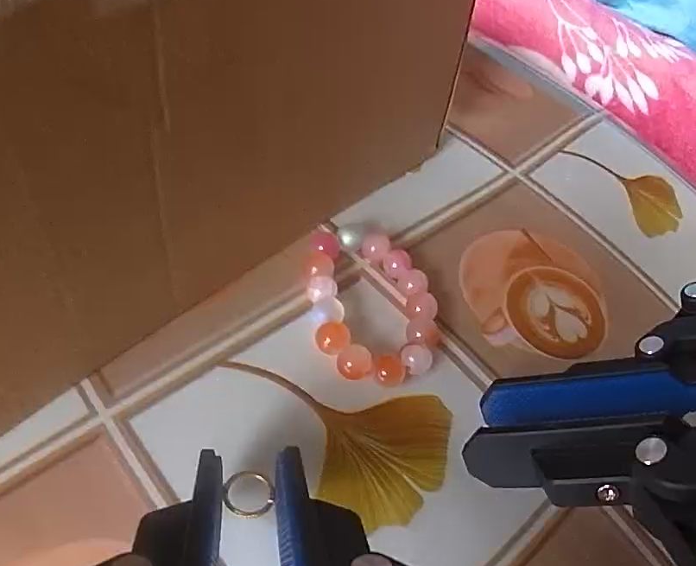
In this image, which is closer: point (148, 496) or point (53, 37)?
It's point (53, 37).

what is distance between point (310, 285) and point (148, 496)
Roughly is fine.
Roughly 3 inches.

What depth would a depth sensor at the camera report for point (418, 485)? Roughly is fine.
Roughly 5 inches from the viewpoint.

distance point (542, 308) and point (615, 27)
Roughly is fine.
Around 12 inches.

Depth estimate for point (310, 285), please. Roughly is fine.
It's roughly 6 inches from the lens.

